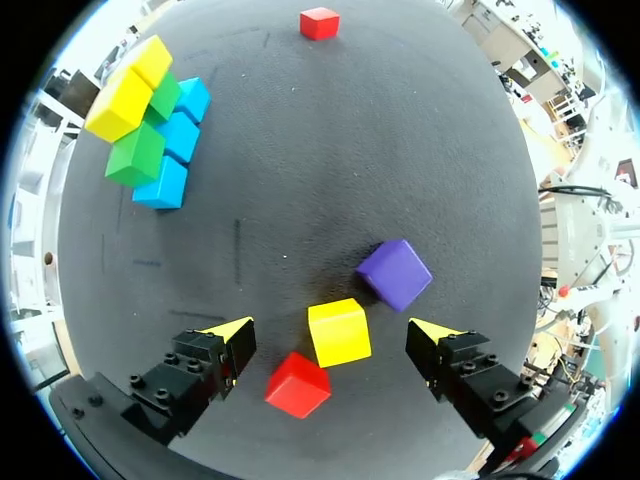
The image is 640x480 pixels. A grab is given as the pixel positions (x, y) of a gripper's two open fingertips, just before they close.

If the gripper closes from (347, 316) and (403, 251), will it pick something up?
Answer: No

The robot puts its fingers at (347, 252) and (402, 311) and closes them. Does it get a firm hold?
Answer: Yes

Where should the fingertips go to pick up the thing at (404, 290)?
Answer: [[358, 222], [409, 318]]

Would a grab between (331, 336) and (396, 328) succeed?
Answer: No

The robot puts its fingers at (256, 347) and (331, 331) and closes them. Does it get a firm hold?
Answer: No

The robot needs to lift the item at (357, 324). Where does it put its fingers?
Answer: [[295, 334], [375, 316]]

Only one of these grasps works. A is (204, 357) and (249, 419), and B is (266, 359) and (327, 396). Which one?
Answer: B

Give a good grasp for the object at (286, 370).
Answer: [[263, 361], [332, 392]]

